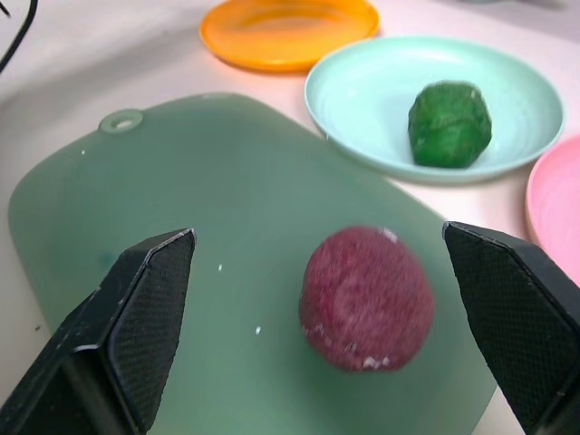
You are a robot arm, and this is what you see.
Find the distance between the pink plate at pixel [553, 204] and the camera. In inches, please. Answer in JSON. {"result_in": 8.3}
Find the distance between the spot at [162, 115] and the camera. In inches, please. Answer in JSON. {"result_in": 12.0}
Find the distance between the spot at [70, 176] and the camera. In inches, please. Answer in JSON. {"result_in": 10.3}
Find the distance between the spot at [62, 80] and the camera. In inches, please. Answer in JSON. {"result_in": 14.4}
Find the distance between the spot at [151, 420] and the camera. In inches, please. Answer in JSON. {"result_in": 2.7}
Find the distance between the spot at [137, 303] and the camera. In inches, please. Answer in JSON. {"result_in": 2.5}
